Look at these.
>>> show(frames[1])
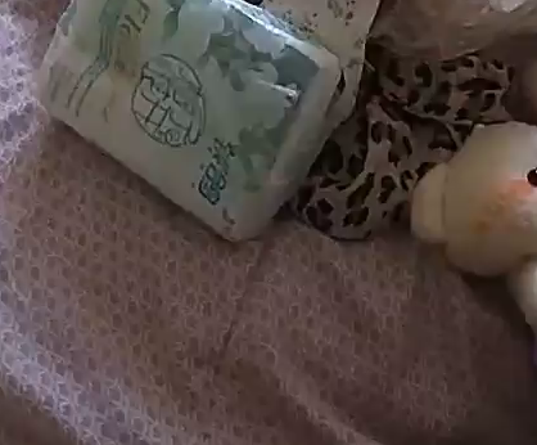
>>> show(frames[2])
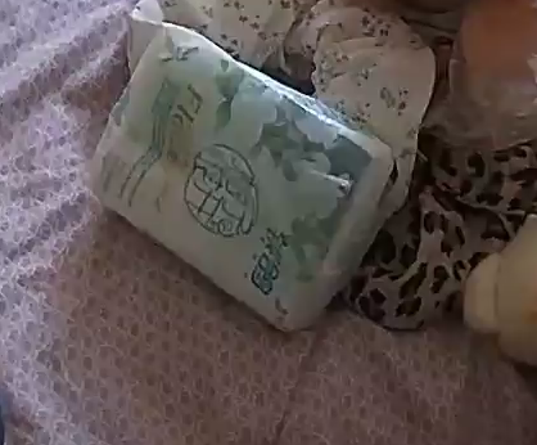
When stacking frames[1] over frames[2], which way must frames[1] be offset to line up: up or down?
down
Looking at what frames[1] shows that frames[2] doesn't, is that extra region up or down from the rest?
down
